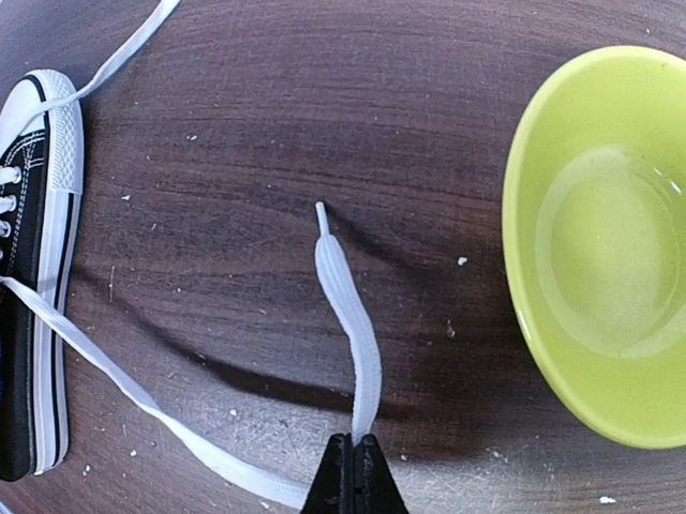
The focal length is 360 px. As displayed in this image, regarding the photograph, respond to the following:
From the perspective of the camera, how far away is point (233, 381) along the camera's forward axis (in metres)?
0.138

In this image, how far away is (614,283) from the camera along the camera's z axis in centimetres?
10.5

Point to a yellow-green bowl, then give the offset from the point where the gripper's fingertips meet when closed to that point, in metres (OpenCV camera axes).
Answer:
(600, 246), offset (0.087, -0.057, 0.015)

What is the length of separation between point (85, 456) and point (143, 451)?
0.056m

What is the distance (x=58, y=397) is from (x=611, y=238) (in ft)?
0.914

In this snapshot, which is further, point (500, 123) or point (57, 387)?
point (57, 387)

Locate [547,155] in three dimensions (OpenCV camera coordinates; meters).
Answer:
(0.057, -0.028, 0.091)

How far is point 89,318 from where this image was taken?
0.157m

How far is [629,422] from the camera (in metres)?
0.067

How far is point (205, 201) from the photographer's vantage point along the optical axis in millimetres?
149

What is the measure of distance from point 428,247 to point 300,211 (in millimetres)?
51

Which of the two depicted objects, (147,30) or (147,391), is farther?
(147,30)

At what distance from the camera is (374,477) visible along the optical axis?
0.225 ft

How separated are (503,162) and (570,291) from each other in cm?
5.4

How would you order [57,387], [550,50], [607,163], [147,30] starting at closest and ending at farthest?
[607,163] → [550,50] → [57,387] → [147,30]

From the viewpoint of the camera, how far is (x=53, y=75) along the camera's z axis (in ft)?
0.506

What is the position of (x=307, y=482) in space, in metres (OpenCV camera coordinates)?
(-0.017, 0.093, 0.128)

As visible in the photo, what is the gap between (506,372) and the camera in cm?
11.9
